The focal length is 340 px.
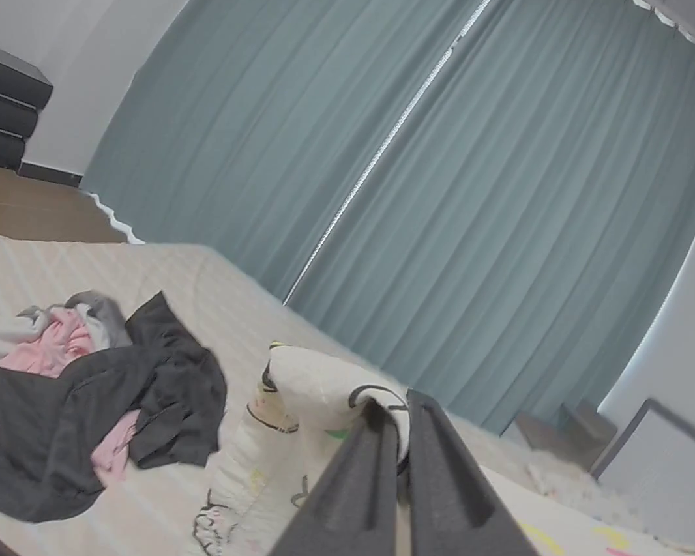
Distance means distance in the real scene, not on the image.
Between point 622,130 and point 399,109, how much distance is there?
1.17 m

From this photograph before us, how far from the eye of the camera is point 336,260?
1615 millimetres

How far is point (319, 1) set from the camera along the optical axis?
4.921 feet

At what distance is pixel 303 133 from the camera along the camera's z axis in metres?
1.59

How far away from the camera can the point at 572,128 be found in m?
1.31

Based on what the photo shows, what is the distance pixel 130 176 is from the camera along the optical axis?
184.5cm

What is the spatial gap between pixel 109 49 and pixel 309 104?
4.290ft

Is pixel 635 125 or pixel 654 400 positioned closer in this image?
pixel 654 400

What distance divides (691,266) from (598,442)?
986 mm

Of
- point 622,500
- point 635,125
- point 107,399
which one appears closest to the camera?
point 107,399

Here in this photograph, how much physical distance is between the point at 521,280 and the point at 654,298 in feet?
2.50

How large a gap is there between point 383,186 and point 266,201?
1.933 ft

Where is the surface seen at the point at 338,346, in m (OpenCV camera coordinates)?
(-0.037, 0.265, 1.325)

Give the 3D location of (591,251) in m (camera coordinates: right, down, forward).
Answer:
(1.161, -0.095, 1.366)

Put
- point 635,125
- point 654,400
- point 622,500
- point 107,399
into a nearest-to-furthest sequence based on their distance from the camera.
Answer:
point 107,399 → point 622,500 → point 654,400 → point 635,125

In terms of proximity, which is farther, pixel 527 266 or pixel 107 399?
pixel 527 266

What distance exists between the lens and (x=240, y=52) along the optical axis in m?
1.62

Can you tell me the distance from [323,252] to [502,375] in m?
1.05

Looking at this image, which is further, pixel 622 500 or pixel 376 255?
pixel 376 255

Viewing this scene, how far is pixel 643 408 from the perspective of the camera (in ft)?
3.65

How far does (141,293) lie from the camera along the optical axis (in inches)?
33.40

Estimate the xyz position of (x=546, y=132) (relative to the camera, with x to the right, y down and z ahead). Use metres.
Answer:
(0.946, -0.682, 1.343)

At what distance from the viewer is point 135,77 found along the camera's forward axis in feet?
5.83
